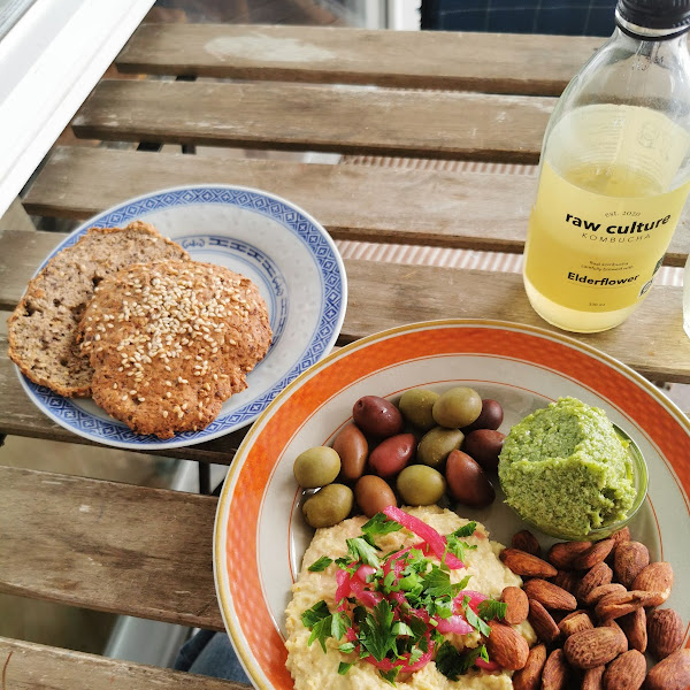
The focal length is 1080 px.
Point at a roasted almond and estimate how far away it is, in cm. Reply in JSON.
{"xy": [592, 648], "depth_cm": 42.4}
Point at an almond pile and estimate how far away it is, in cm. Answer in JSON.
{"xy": [595, 615], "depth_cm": 44.1}
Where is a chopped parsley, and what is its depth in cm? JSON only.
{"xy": [400, 605], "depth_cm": 42.8}
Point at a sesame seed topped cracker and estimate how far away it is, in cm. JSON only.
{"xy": [173, 344], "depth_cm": 52.1}
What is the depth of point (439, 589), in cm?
43.2
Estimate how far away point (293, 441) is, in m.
0.492
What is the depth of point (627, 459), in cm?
46.3
